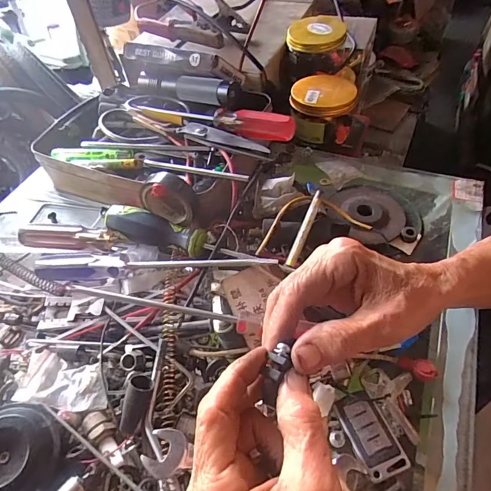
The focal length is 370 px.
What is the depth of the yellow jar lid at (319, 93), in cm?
47.3
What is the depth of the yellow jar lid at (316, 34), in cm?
52.7
